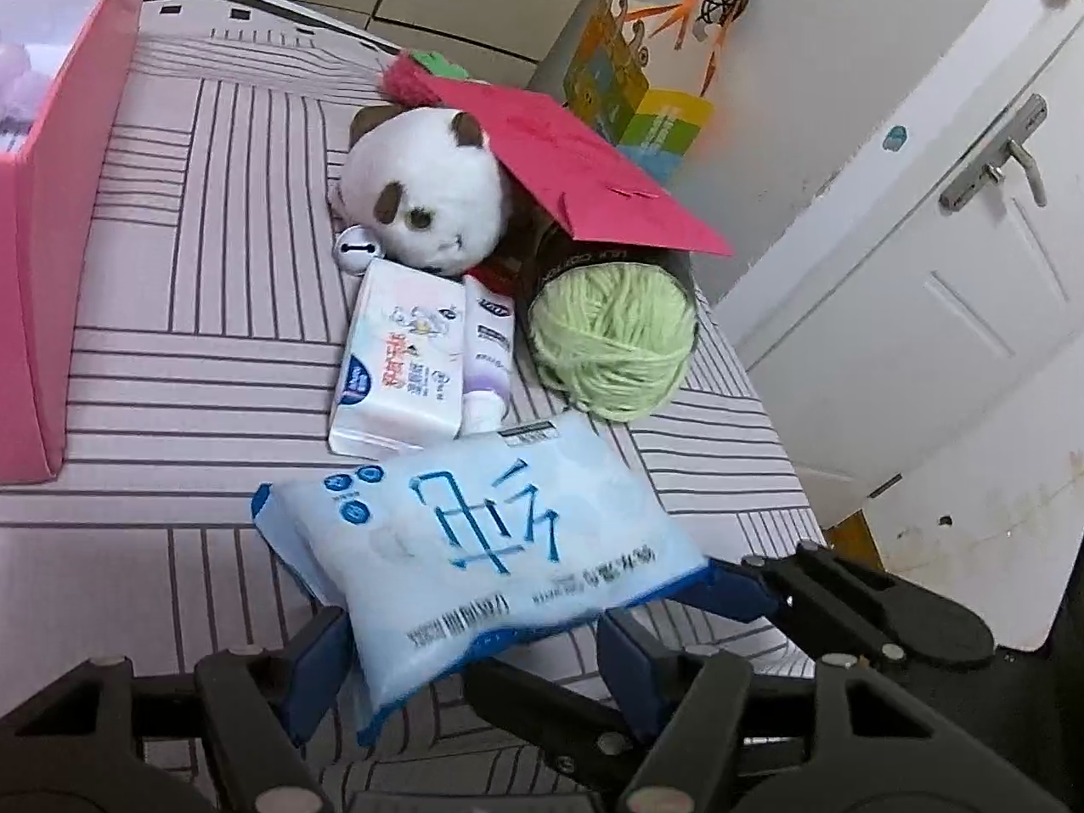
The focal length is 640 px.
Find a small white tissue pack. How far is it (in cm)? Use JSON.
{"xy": [400, 361], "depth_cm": 22.1}
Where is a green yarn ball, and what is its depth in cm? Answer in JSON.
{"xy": [612, 344], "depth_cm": 25.1}
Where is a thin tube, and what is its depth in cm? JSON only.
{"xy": [489, 348], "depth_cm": 25.4}
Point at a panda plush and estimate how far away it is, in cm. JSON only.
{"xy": [426, 191], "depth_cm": 23.3}
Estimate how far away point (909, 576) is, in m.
1.35
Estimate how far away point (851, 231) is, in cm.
63.8
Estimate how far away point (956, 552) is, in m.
1.23
